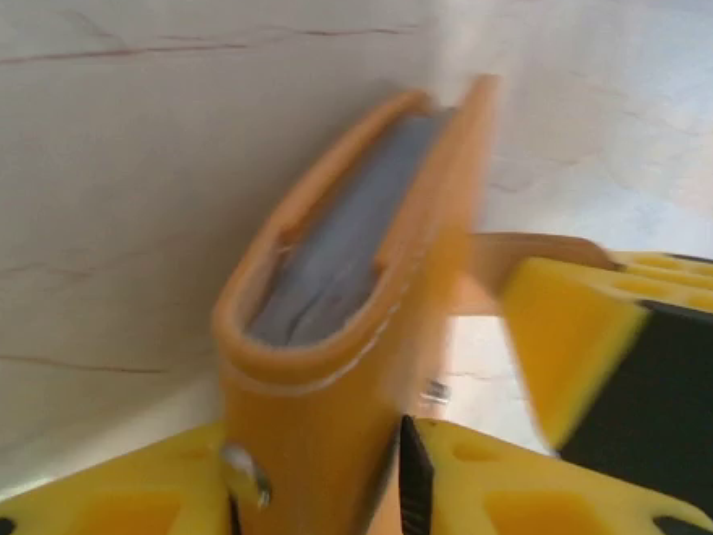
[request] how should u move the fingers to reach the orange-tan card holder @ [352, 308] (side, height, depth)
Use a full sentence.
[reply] Getting the fingertips onto the orange-tan card holder @ [352, 308] requires moving 2 mm right, 29 mm up and 6 mm back.
